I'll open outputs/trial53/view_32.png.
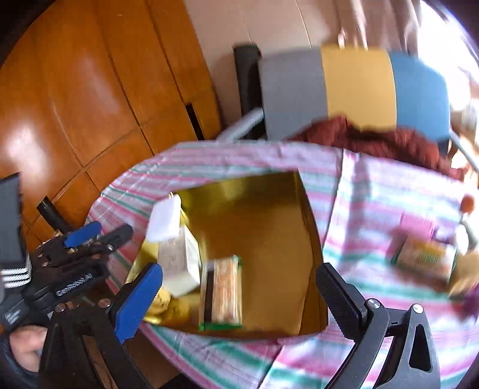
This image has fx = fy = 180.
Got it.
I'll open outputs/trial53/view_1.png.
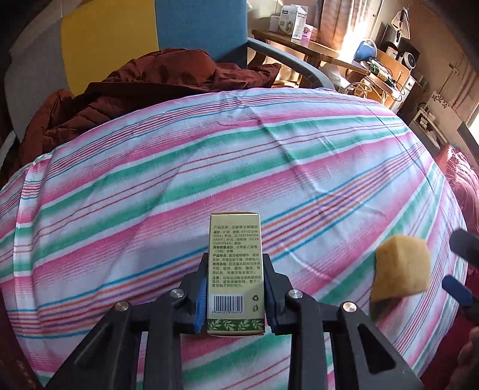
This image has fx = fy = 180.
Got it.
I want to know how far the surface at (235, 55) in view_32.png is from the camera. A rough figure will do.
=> approx. 890 mm
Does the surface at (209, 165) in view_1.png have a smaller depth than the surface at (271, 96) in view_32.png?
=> yes
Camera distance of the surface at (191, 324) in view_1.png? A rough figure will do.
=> approx. 61 mm
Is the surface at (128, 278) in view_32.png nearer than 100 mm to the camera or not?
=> no
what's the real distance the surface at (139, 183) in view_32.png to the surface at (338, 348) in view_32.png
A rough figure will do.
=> approx. 742 mm
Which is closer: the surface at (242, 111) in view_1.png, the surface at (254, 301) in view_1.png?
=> the surface at (254, 301) in view_1.png
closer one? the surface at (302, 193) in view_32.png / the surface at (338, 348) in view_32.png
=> the surface at (338, 348) in view_32.png
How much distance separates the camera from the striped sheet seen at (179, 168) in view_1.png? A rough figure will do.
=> approx. 162 mm
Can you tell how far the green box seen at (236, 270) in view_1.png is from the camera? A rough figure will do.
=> approx. 90 mm
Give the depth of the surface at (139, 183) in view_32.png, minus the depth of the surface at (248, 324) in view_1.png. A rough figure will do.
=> 554 mm
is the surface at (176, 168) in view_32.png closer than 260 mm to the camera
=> no
